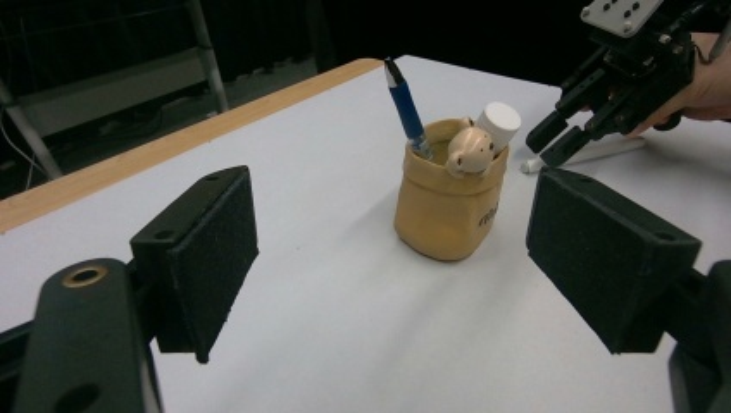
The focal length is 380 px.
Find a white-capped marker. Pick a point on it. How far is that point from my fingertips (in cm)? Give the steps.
Where the fingertips would meet: pixel (398, 213), depth ≈ 11.2 cm
White-capped marker: pixel (499, 124), depth ≈ 23.7 cm
Forward = object depth - fingertip depth = 23.7 - 11.2 = 12.5 cm
Right of the fingertips ≈ 7.5 cm
Down from the fingertips ≈ -5.4 cm
Straight-line distance = sqrt(forward^2 + right^2 + down^2) = sqrt(12.5^2 + 7.5^2 + (-5.4)^2) = 15.5 cm
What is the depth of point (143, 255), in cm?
7.0
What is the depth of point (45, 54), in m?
1.60
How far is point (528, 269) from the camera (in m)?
0.27
